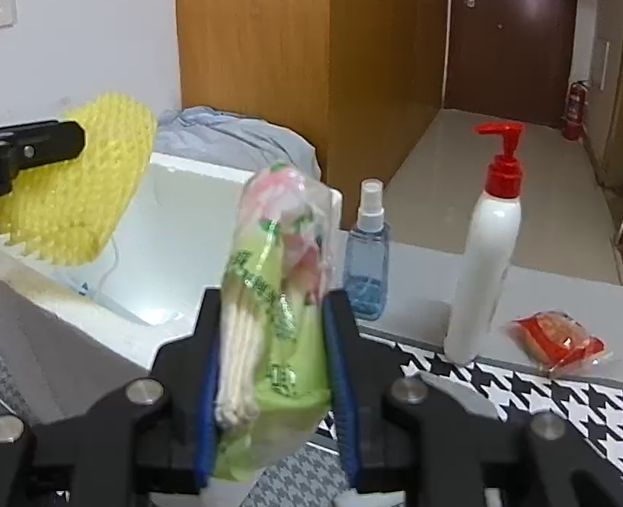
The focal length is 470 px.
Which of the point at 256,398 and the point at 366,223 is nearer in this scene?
the point at 256,398

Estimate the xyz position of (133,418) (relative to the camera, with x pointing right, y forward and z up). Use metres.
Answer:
(-0.029, 0.071, -0.029)

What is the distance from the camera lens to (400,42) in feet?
6.837

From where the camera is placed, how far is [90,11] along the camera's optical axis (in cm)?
111.4

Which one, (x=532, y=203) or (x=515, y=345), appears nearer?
(x=515, y=345)

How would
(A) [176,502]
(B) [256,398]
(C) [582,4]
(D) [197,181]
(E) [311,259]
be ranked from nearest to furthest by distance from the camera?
(B) [256,398]
(E) [311,259]
(A) [176,502]
(D) [197,181]
(C) [582,4]

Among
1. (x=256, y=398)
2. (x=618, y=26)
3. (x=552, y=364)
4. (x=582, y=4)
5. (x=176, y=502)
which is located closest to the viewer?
(x=256, y=398)

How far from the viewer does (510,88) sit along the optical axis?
10.998 feet

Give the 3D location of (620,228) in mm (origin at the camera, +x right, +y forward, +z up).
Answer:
(1447, 1839, 59)

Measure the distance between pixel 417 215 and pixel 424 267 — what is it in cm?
170.5

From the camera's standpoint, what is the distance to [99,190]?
19.1cm

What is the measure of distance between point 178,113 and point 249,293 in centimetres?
162.7

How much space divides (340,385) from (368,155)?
6.312ft

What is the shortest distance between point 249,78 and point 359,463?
155.1 centimetres

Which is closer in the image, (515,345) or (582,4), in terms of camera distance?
(515,345)

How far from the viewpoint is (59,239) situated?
17.6 centimetres

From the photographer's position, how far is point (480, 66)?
336.8 centimetres

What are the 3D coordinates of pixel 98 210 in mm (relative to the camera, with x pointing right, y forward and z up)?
(-91, 185, 16)

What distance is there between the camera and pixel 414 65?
246.4 centimetres

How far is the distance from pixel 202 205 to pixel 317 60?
116.8 cm

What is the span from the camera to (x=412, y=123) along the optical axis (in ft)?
8.745

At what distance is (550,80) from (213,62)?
2893mm

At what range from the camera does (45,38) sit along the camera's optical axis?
3.329 feet
